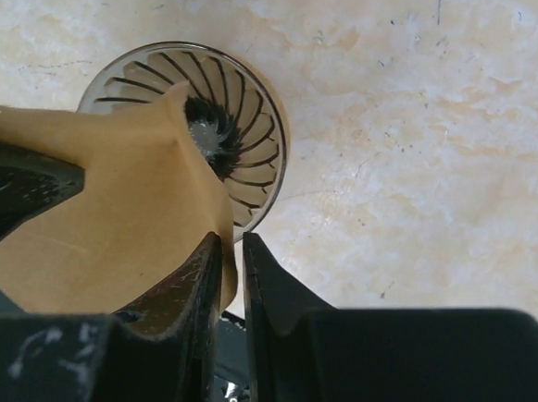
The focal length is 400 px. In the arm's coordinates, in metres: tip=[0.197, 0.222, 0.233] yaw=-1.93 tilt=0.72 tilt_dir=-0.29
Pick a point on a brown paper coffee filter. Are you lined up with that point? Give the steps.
Brown paper coffee filter: pixel (83, 258)
Spot straight below the gripper: (244, 195)
Error right in the picture ≈ -0.064 m
Error up in the picture ≈ -0.015 m
Picture right, in the arm's axes = (cos(yaw), sin(yaw)) = (cos(-1.93), sin(-1.93)) = (-0.352, -0.936)
Picture up, in the arm's axes = (-sin(yaw), cos(yaw)) = (0.936, -0.352)
Move = error right × picture right + error up × picture up = -0.064 × (-0.352, -0.936) + (-0.015) × (0.936, -0.352) = (0.008, 0.065) m
New position = tip + move = (0.197, 0.222) + (0.008, 0.065) = (0.205, 0.287) m
Distance to move = √(0.008² + 0.065²) = 0.065 m
Lined up (within 0.02 m)? 0.065 ≥ 0.02, so no
